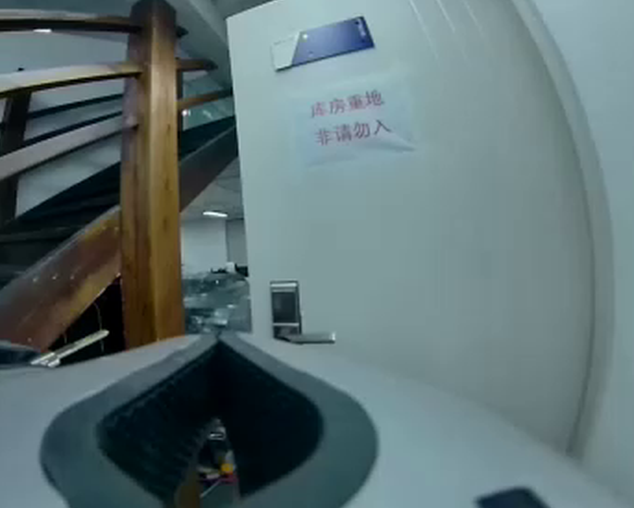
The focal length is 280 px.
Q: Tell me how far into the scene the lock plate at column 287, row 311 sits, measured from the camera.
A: roughly 28 in
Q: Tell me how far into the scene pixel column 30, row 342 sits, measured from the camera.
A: roughly 17 in
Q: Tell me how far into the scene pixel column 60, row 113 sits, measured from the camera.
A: roughly 50 in
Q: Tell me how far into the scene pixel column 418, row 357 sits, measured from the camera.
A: roughly 27 in
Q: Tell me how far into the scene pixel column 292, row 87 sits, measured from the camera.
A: roughly 26 in
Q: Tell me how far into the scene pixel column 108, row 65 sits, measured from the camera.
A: roughly 22 in
